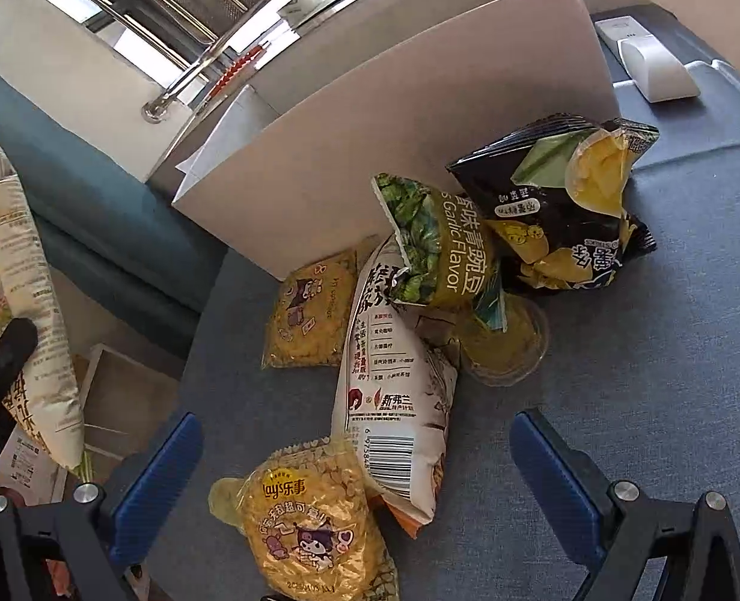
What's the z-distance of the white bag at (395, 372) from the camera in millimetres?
about 152 millimeters
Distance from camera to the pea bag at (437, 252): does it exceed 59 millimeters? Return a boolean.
true
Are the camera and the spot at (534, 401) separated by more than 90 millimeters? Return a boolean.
true
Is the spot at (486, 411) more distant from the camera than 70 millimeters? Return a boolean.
true
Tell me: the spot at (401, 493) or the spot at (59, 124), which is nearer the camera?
the spot at (401, 493)
